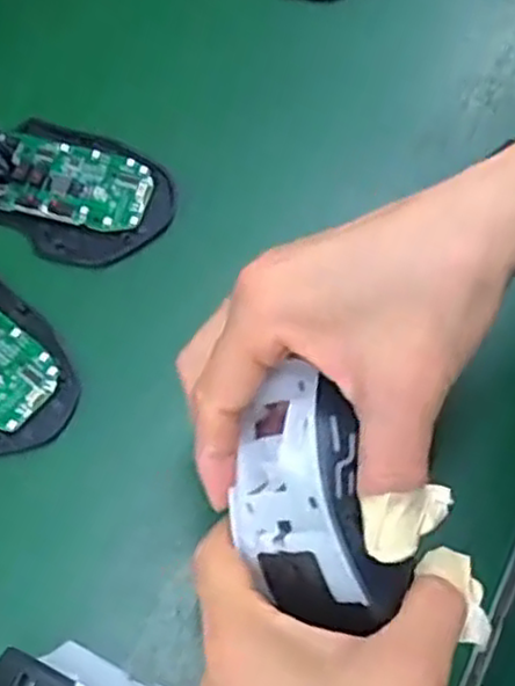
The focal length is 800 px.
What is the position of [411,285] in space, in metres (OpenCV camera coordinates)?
(0.044, -0.016, 0.231)

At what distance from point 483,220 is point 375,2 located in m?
0.291

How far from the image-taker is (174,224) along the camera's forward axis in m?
0.415

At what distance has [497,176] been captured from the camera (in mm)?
244

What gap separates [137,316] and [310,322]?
0.168 meters

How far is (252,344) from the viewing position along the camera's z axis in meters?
0.250

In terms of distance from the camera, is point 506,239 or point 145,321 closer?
point 506,239

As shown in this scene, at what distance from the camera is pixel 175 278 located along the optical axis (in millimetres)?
404

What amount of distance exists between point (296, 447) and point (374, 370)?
4.0 centimetres

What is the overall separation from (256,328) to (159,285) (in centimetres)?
16.3

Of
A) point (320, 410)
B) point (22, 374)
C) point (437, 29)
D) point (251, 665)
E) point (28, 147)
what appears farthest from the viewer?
point (437, 29)

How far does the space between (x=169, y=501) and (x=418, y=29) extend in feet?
1.017

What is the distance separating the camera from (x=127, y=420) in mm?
376

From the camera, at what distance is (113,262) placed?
15.70 inches

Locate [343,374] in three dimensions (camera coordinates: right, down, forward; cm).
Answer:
(2.6, 1.0, 24.5)

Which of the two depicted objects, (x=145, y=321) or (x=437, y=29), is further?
(x=437, y=29)

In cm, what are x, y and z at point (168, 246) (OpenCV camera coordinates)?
(-4.6, -4.9, 40.8)

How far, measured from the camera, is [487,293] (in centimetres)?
23.5

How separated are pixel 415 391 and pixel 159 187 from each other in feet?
0.745

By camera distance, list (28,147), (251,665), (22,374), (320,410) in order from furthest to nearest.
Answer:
(28,147) > (22,374) > (320,410) > (251,665)

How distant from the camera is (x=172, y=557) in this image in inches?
13.69

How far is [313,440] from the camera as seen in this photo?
0.838ft

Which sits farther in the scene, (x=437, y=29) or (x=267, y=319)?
(x=437, y=29)
